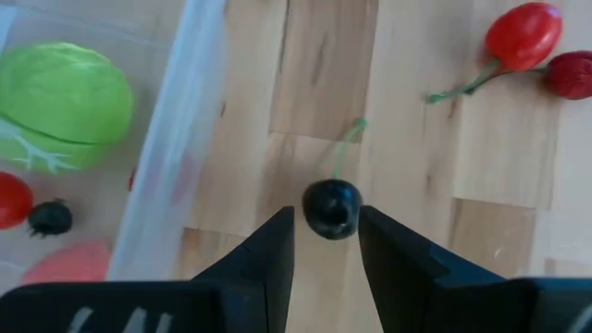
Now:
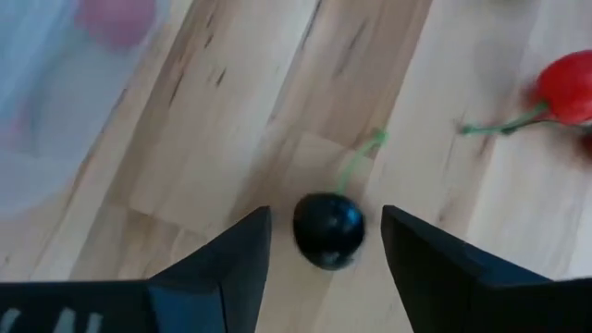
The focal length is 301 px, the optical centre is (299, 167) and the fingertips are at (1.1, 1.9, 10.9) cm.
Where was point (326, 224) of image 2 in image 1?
[328, 204]
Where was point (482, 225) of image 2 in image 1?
[465, 176]
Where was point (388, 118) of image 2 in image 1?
[364, 107]
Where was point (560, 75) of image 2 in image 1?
[500, 33]
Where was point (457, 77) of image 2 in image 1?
[416, 55]
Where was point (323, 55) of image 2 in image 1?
[298, 71]
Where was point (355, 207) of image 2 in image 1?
[350, 186]
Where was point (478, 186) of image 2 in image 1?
[455, 143]
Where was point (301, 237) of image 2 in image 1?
[310, 218]
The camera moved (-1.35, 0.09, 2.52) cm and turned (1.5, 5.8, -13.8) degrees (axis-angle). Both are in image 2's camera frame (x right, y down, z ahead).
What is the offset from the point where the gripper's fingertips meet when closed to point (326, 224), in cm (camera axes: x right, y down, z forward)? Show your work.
Match in image 1: (328, 204)
Lens distortion: small
Without the rotation = (328, 204) rotated by (-1.5, -5.8, 13.8) degrees = (287, 214)
Shift in x = 287 - 326 = -39 px
Pixels from centre = 287 - 299 = -12 px
Depth = (focal length * move right - pixels from centre * move ahead) / shift = (301 * (-1.35) - (-12) * 2.52) / (-39) = (-406.35 - (-30.24)) / (-39) = -376.11 / (-39) = 9.6 cm
Right of the camera = (x - centre x) * depth / focal length = (326 - 299) * 9.6 / 301 = 0.9 cm
Down from the camera = (y - centre y) * depth / focal length = (224 - 167) * 9.6 / 301 = 1.8 cm
From the fingertips = (right, down, depth) - fingertips = (0.9, 1.8, 9.6) - (1.1, 1.9, 10.9) = (-0.2, -0.1, -1.3) cm
Would the fingertips close on that exact spot? yes
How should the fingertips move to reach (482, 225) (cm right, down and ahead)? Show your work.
Match in image 1: (465, 176)
Lens distortion: small
Without the rotation = (465, 176) rotated by (-1.5, -5.8, 13.8) degrees = (420, 217)
Shift in x = 420 - 482 = -62 px
Pixels from centre = 420 - 299 = 121 px
Depth = (focal length * move right - pixels from centre * move ahead) / shift = (301 * (-1.35) - 121 * 2.52) / (-62) = (-406.35 - 304.92) / (-62) = -711.27 / (-62) = 11.5 cm
Right of the camera = (x - centre x) * depth / focal length = (482 - 299) * 11.5 / 301 = 7.0 cm
Down from the camera = (y - centre y) * depth / focal length = (225 - 167) * 11.5 / 301 = 2.2 cm
From the fingertips = (right, down, depth) - fingertips = (7.0, 2.2, 11.5) - (1.1, 1.9, 10.9) = (5.9, 0.3, 0.6) cm
Would the fingertips close on that exact spot? no
